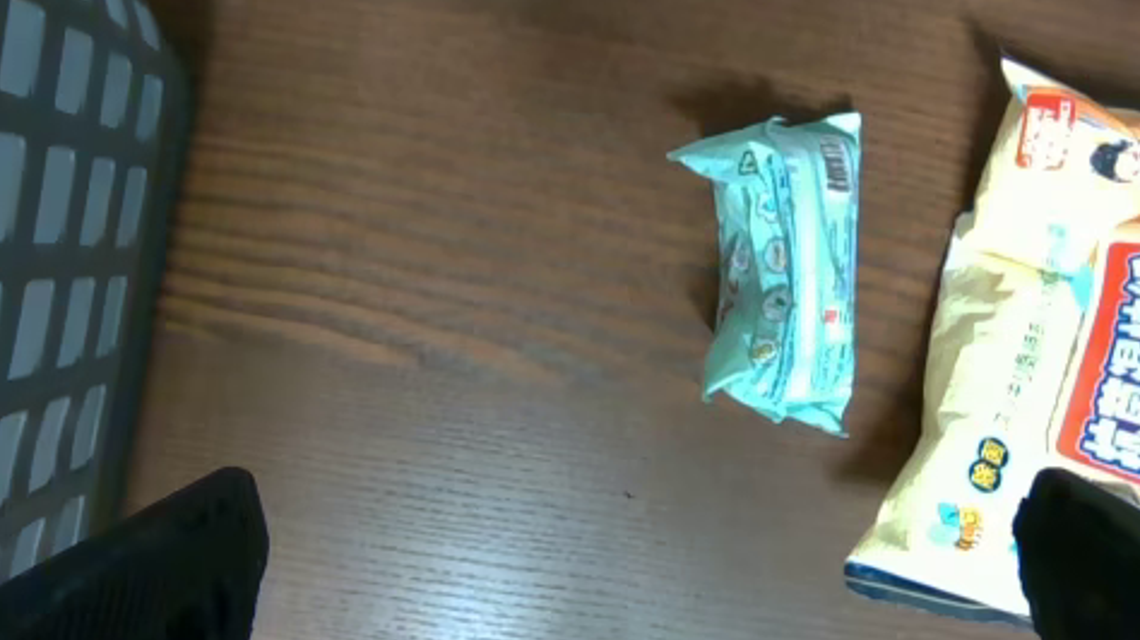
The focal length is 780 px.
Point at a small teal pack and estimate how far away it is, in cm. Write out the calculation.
Position in the image: (780, 167)
Edge pixels: (764, 123), (764, 412)
Span in the image = 412 - 123 = 289 px
Physical span ~ 10.6 cm
Distance = focal length * physical span / span in the image = 780 * 10.6 / 289 = 28.6 cm
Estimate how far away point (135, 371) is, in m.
0.297
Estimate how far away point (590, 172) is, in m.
0.320
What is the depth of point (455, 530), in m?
0.308
